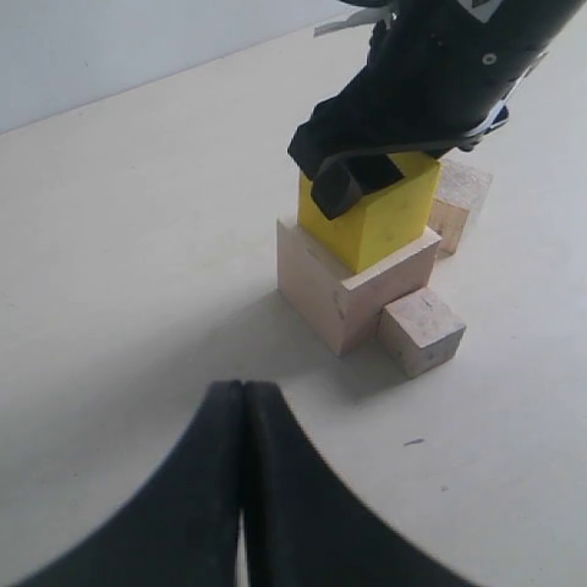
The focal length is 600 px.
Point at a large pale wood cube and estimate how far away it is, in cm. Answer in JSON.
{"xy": [340, 302], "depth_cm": 39.1}
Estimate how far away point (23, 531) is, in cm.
36.7
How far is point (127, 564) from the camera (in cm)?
6.1
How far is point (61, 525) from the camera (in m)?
0.37
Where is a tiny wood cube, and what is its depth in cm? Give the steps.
Pixel: (420, 330)
Edge pixels: (396, 301), (444, 361)
Size in the image = sqrt((444 - 396)^2 + (361 - 301)^2) = 77 px
True size: about 5.5 cm
Depth = focal length * true size / size in the image = 600 * 5.5 / 77 = 42.9 cm
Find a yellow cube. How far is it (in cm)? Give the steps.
Pixel: (389, 217)
Edge pixels: (305, 228), (431, 201)
Size in the image = sqrt((431 - 305)^2 + (228 - 201)^2) = 129 px
True size: about 8.1 cm
Depth = focal length * true size / size in the image = 600 * 8.1 / 129 = 37.7 cm
